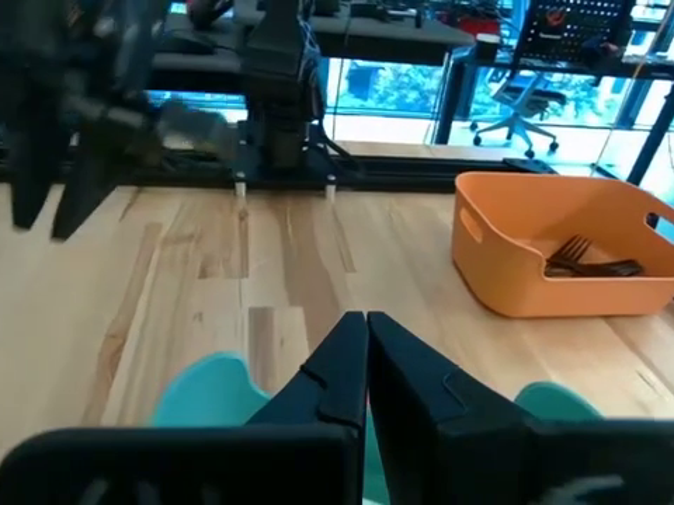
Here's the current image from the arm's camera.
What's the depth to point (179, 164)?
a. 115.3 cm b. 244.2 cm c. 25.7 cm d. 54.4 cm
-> d
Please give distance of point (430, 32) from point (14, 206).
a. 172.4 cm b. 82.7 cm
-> b
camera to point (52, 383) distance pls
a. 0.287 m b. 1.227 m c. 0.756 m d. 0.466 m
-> a
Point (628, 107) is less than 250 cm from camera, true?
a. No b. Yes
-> a
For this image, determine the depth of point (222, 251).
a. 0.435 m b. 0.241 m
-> a
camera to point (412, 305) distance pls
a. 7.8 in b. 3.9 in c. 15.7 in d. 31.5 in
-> c
